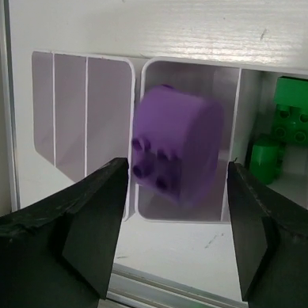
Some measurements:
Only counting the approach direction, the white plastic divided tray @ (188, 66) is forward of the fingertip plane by 56 mm.
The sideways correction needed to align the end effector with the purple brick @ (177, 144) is 1 mm right.
